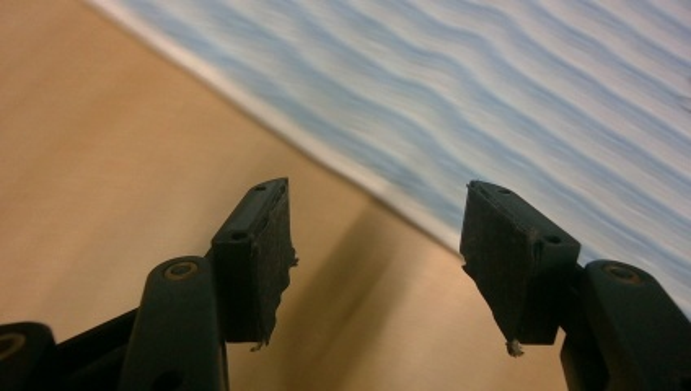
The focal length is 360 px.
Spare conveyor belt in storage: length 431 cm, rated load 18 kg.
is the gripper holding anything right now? No, the jaws are open and nothing is between them.
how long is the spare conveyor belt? The spare conveyor belt is 431 cm long.
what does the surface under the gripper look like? Plain tan, smooth tabletop-like surface
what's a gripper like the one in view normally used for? Grasping and picking up objects
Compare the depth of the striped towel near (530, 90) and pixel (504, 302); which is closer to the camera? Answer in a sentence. Pixel (504, 302) is the nearer one.
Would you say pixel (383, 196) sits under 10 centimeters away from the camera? no
